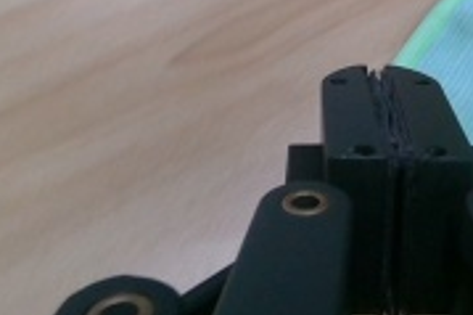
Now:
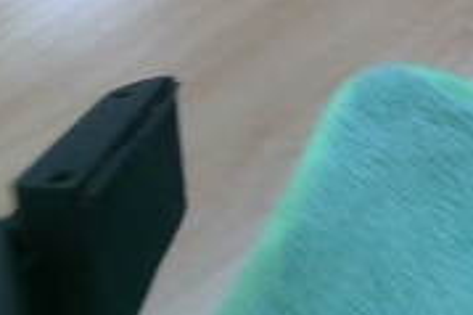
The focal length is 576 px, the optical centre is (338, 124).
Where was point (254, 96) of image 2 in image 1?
out of view
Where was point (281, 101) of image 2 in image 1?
out of view
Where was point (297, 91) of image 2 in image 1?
out of view
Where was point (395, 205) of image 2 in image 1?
out of view
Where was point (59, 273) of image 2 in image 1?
on the gripper
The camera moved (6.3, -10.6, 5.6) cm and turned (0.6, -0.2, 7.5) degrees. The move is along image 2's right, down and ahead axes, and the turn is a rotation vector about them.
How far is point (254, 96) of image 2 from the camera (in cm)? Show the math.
In image 1: out of view, so can't triangulate
Depth ~ 19.7 cm
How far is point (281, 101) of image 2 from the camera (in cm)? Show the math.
In image 1: out of view, so can't triangulate
Depth ~ 19.6 cm
